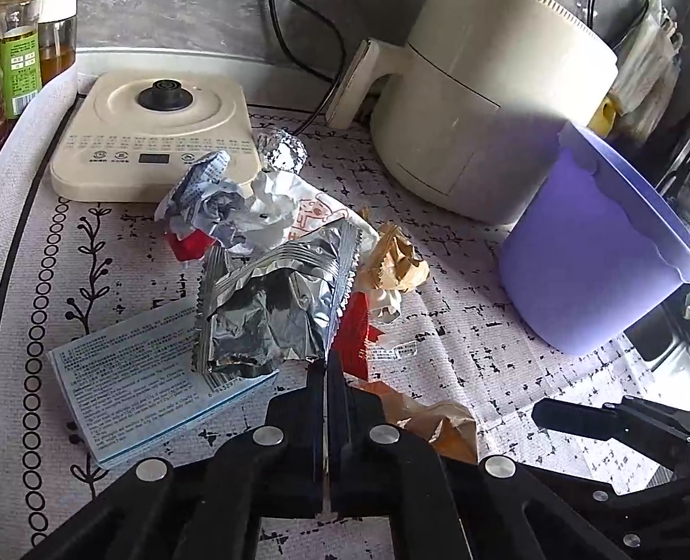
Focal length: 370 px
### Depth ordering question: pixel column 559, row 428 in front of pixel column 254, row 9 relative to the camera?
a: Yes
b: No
a

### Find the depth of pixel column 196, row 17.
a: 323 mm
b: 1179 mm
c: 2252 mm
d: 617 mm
a

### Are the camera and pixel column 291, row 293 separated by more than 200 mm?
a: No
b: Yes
a

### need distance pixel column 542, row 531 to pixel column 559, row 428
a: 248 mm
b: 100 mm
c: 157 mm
c

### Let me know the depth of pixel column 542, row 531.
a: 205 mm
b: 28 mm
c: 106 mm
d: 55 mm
d

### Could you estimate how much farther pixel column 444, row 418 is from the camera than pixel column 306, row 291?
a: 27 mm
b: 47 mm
b

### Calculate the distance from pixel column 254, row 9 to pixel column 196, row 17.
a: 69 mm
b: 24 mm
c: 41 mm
a

